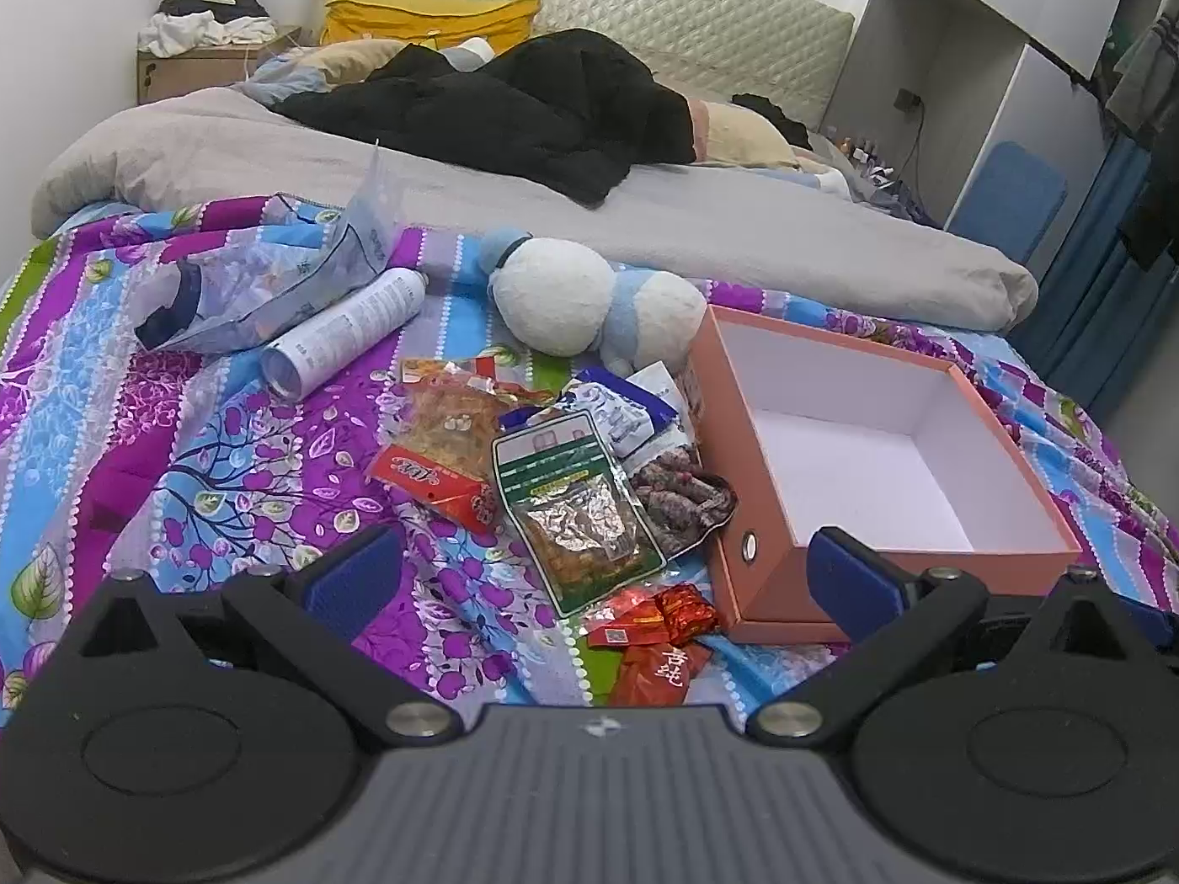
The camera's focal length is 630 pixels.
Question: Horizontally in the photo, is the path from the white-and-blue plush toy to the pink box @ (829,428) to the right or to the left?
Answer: right

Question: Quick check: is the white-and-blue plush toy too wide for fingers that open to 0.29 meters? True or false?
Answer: false

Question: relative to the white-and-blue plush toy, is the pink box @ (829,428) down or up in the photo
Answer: down

